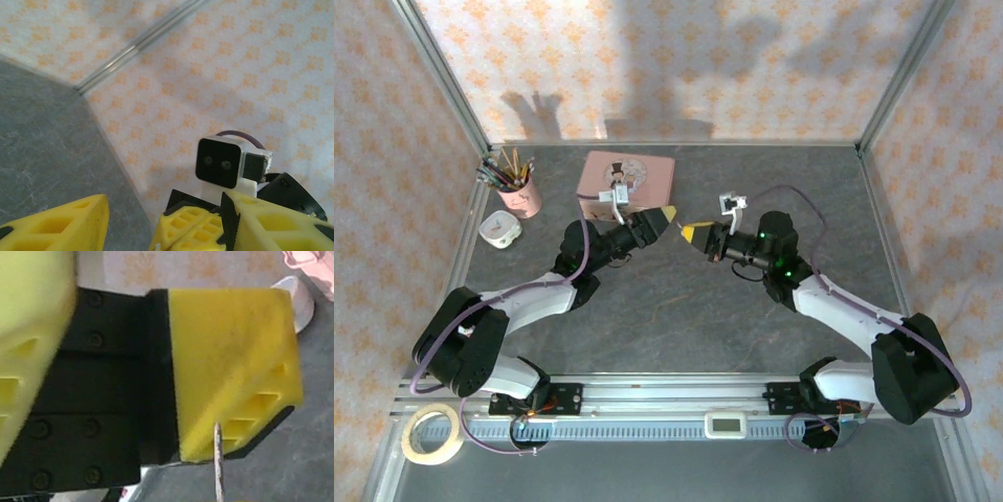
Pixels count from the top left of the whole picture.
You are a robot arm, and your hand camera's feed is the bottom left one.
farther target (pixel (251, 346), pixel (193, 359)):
pixel (193, 359)
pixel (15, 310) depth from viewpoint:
9cm
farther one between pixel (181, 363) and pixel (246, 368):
pixel (181, 363)
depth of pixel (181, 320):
16cm
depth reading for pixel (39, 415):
16cm
